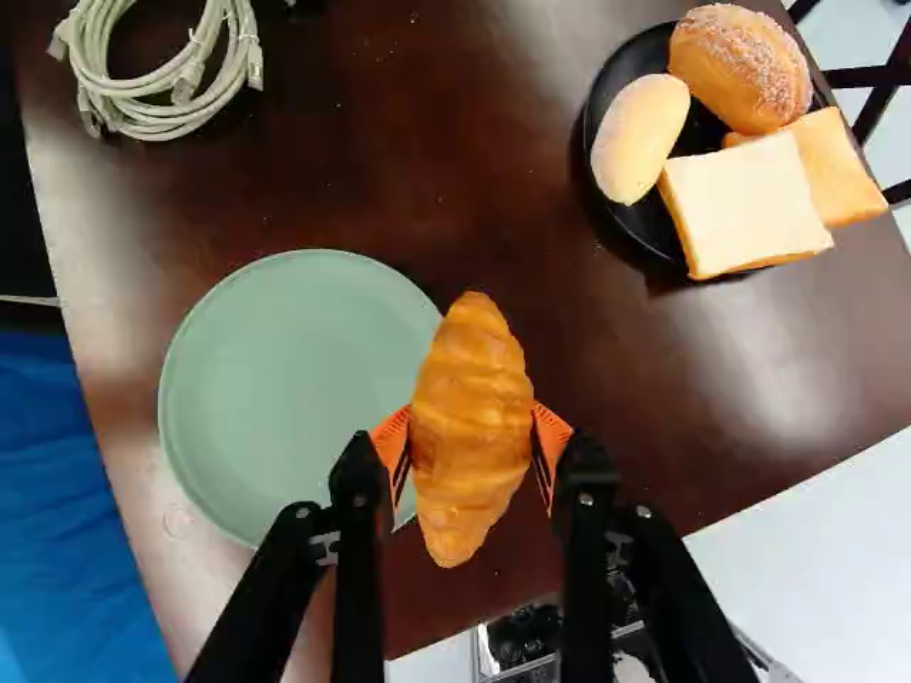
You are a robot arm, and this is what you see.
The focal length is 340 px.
Toward the black plate located at column 646, row 221, does the croissant need to move up or down in the image? Up
quick one: does the round pale green plate located at column 305, row 347 move right or left to get to the croissant? Right
For a robot that picked up the round pale green plate located at column 305, row 347, which way would it carry it to reach the black plate located at column 646, row 221, left or right in the frame? Right
From the viewpoint of the camera, is the bread slice to the right or left of the round pale green plate located at column 305, row 347? Right
If the robot picked up the bread slice and carried it over to the round pale green plate located at column 305, row 347, would it move up or down in the image? Down
hey, quick one: if someone slid the black plate located at column 646, row 221 over to the croissant, would it be getting closer to the camera or farther from it? Closer
Is the croissant over 30 millimeters across? Reply YES or NO. YES
